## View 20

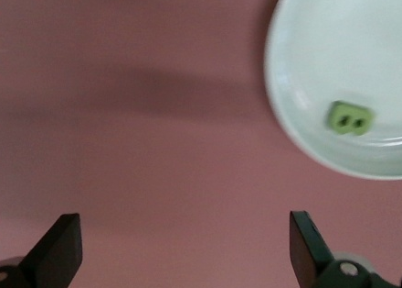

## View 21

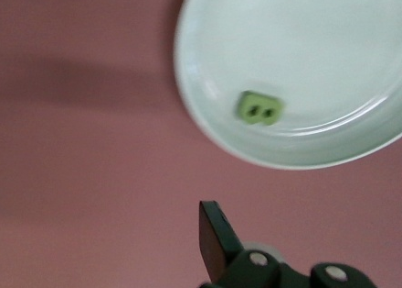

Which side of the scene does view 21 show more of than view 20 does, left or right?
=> right
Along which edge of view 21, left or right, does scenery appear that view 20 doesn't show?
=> right
